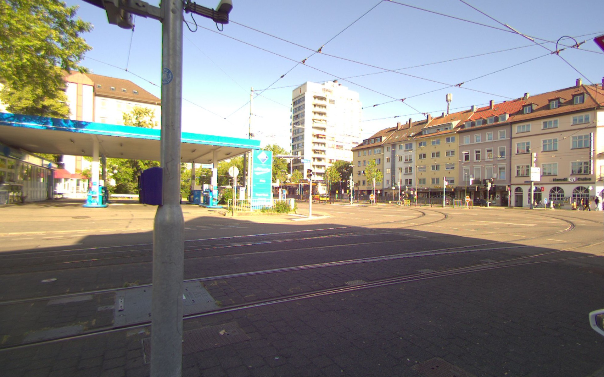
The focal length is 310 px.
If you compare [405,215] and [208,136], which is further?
[208,136]

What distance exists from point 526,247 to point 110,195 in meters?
48.1

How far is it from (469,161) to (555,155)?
1403 cm

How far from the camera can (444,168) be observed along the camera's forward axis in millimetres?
65943

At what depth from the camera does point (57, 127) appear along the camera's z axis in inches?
706

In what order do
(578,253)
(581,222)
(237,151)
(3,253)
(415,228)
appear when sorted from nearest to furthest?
1. (3,253)
2. (578,253)
3. (415,228)
4. (581,222)
5. (237,151)

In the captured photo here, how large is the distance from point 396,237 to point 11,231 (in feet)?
43.7

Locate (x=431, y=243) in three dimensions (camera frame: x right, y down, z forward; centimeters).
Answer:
(344, 136, 838)

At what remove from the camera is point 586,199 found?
4561 centimetres

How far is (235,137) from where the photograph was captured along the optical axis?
916 inches

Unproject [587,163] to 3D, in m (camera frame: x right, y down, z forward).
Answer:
(41.33, -3.88, 45.25)

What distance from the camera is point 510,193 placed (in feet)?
180

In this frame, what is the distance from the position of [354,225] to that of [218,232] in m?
5.45

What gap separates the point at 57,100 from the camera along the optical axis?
4457 cm

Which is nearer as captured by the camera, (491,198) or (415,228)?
(415,228)

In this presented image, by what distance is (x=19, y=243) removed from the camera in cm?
767

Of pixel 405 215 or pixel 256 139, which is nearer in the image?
pixel 405 215

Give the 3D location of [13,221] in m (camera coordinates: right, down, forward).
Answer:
(-11.99, 1.20, 12.78)

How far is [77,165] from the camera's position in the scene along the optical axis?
48206 millimetres

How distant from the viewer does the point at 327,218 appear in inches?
656

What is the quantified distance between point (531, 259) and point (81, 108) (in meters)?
59.3

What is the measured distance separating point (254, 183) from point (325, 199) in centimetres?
2555

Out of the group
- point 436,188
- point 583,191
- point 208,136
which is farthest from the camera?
point 436,188
